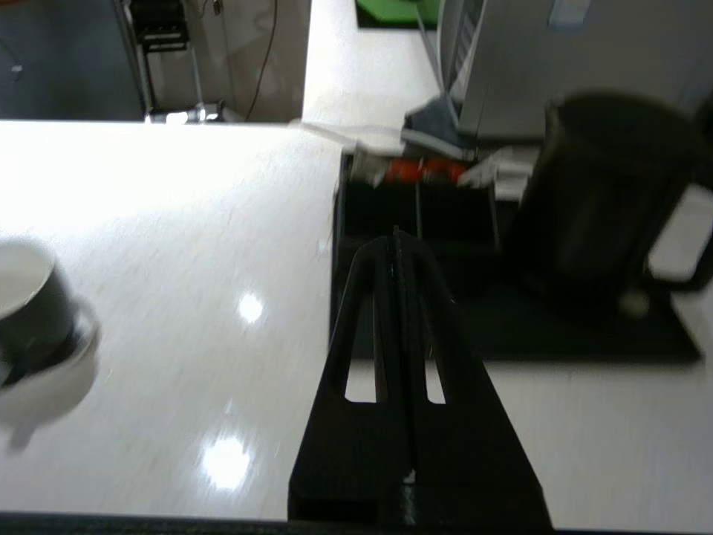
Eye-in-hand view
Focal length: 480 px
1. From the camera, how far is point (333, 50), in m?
0.889 meters or so.
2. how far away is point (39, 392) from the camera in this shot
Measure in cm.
Estimated at 40.8 centimeters.
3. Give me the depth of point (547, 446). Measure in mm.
Looks like 388 millimeters.
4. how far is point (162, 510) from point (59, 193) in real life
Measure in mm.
Around 429 millimeters, point to point.
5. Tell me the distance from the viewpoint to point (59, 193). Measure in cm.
I'd estimate 59.0 centimeters.
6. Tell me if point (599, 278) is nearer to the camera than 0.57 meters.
yes
